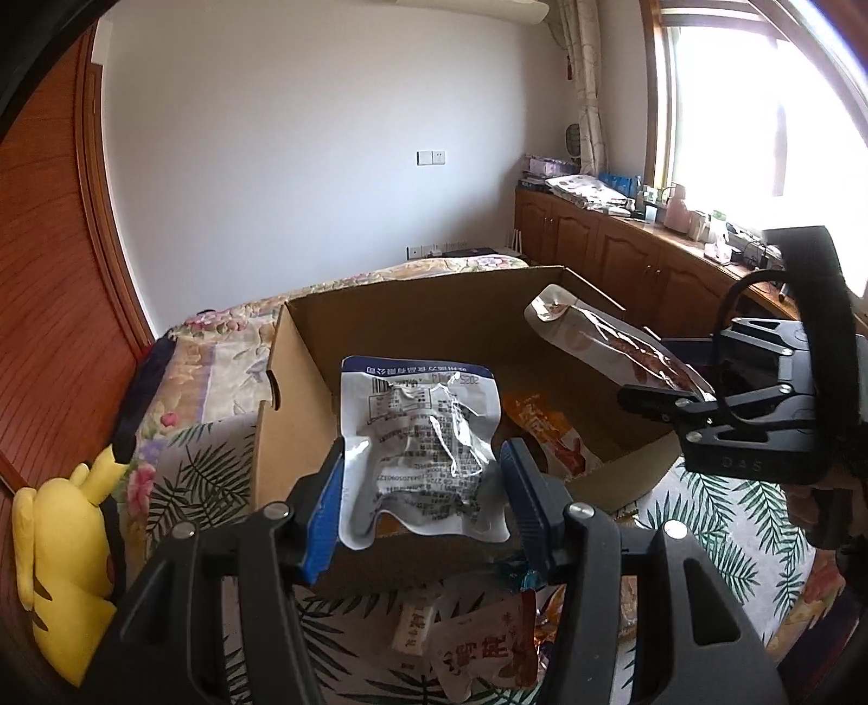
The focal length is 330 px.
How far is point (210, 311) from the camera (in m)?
1.105
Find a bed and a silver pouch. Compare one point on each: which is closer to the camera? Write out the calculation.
Bed: pixel (179, 461), depth ≈ 27.7 cm
Silver pouch: pixel (421, 450), depth ≈ 10.9 cm
Compare the depths: 10.9 < 27.7
Closer to the camera: silver pouch
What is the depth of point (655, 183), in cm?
131.8
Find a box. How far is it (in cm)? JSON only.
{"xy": [304, 412], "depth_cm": 25.3}
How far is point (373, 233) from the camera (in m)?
1.867
